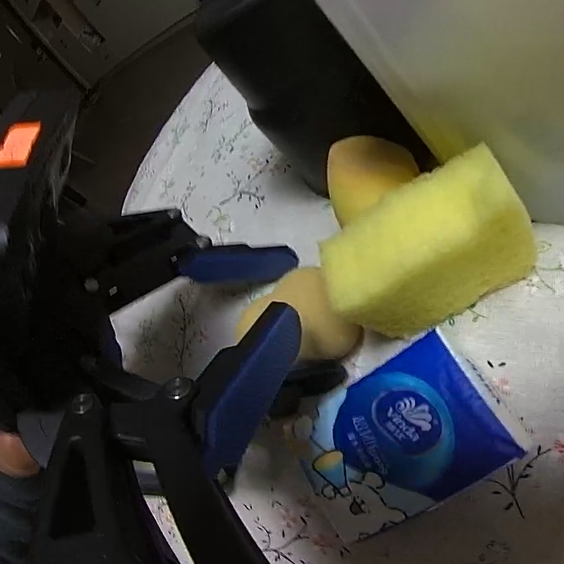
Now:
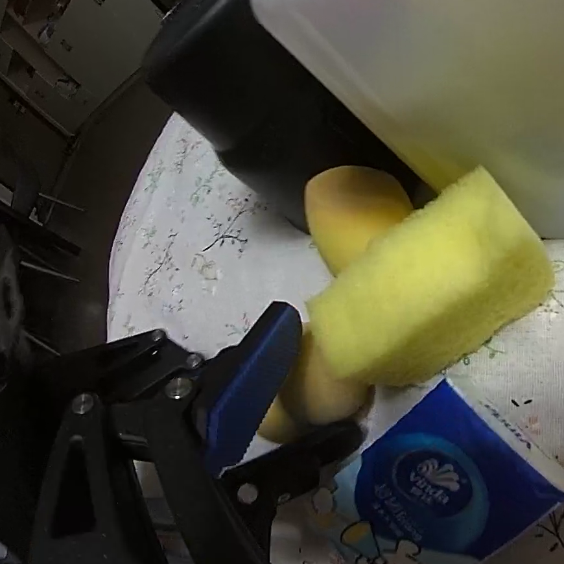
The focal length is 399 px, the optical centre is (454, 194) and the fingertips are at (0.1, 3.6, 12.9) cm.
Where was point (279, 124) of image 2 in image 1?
[312, 91]
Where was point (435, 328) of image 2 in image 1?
[427, 277]
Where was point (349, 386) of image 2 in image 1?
[344, 327]
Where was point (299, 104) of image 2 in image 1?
[332, 76]
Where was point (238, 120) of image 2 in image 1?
[274, 84]
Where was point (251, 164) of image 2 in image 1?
[281, 125]
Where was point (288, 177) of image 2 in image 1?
[312, 140]
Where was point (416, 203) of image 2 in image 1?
[424, 169]
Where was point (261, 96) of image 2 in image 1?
[300, 64]
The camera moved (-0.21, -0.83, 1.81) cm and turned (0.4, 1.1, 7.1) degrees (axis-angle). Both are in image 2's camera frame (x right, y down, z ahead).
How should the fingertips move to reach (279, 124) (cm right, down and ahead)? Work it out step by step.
In image 1: (312, 91)
Lens distortion: too large to triangulate
Depth ≈ 13.3 cm
Right of the camera ≈ -6.4 cm
Down from the camera ≈ -2.5 cm
From the fingertips = (right, down, depth) - fingertips = (-6.4, -2.5, 13.3) - (0.1, 3.6, 12.9) = (-6.5, -6.1, 0.4) cm
Between the fingers? no
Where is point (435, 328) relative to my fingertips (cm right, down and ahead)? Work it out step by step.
In image 1: (427, 277)
Lens distortion: too large to triangulate
Depth ≈ 9.6 cm
Right of the camera = (x - centre x) * depth / focal length = (435 - 454) * 9.6 / 399 = -0.5 cm
Down from the camera = (y - centre y) * depth / focal length = (328 - 194) * 9.6 / 399 = 3.2 cm
From the fingertips = (right, down, depth) - fingertips = (-0.5, 3.2, 9.6) - (0.1, 3.6, 12.9) = (-0.6, -0.4, -3.3) cm
Between the fingers? maybe
